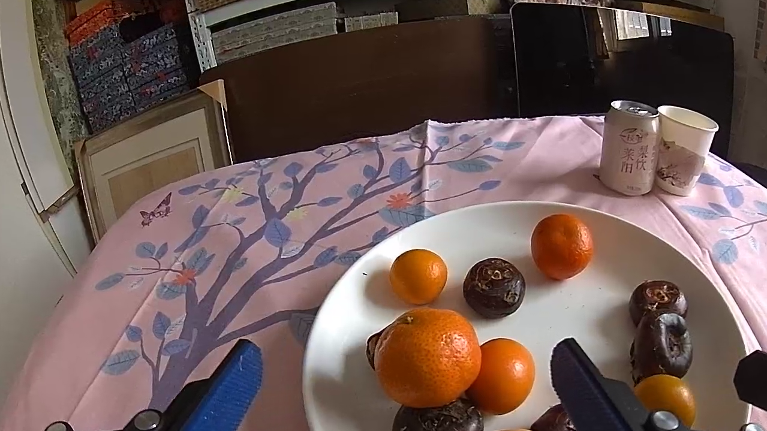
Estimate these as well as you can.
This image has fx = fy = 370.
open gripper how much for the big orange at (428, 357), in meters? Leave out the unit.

0.045

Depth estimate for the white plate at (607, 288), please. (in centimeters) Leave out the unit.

23.2

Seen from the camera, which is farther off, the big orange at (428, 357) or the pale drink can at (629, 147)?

pale drink can

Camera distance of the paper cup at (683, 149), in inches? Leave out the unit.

11.4

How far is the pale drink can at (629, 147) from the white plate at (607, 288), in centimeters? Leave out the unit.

16.6

